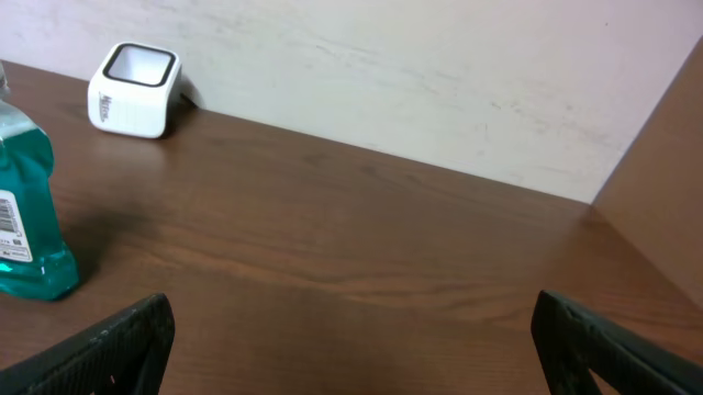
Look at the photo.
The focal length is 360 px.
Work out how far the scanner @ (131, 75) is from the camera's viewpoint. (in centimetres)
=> 44.8 centimetres
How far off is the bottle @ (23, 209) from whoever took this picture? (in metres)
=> 0.200 metres
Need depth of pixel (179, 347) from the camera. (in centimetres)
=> 24.4 centimetres
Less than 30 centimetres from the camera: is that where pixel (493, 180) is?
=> No
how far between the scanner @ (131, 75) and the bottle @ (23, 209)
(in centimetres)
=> 30.9 centimetres
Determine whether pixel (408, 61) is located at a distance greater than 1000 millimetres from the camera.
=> No
